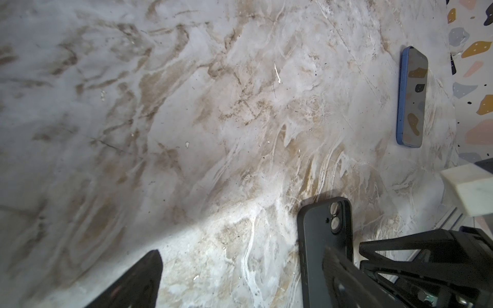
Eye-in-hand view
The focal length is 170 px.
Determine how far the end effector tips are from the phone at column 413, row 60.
38.5 cm
